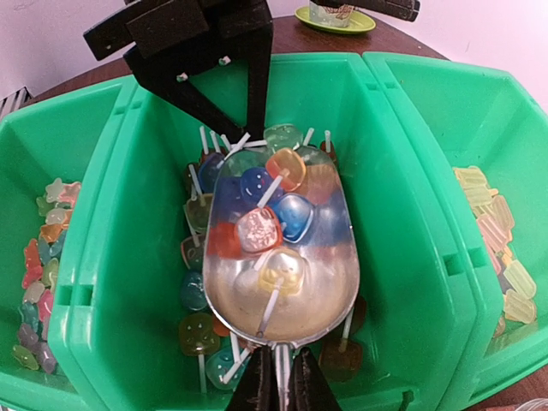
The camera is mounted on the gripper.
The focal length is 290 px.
the metal scoop at [300, 312] distance to camera	4 inches
sensor-to-spot at pixel [244, 147] distance	6 inches
more distant of the spot at pixel [176, 298] / the spot at pixel [425, 336]	the spot at pixel [176, 298]
farther item, the spot at pixel [517, 178] vs the spot at pixel [71, 354]	the spot at pixel [517, 178]
distance from the metal scoop at [300, 312] to the spot at pixel [71, 354]	3 inches
estimated 3D distance, the spot at pixel [517, 178] to the spot at pixel [175, 196]	9 inches
